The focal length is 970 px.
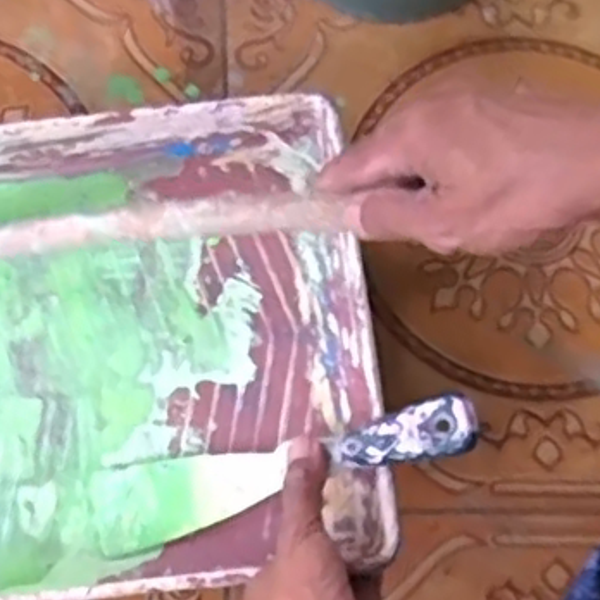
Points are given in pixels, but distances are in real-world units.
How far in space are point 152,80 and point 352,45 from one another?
143 millimetres

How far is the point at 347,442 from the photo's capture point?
490 millimetres

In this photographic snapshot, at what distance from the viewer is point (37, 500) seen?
529 millimetres

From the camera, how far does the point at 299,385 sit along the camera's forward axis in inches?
21.15

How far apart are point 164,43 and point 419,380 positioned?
0.288 metres

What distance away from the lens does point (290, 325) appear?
21.77 inches

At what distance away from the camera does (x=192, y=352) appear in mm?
554

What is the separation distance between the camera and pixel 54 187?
1.924ft

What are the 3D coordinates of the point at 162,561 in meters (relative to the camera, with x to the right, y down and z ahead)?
(-0.073, 0.140, 0.504)

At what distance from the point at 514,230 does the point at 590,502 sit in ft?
0.979

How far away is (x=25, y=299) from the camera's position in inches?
22.61

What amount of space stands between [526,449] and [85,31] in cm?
40.7

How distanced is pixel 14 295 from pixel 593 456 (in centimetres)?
37.6

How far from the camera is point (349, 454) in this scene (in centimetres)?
48.8

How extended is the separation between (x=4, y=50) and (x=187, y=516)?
0.359m

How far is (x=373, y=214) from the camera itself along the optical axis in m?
0.432

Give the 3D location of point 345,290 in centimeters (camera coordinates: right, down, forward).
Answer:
(2.4, -0.4, 54.9)

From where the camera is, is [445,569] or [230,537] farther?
[445,569]

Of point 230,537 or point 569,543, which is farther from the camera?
point 569,543

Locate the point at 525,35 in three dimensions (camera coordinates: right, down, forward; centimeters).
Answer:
(15.1, -17.9, 72.9)
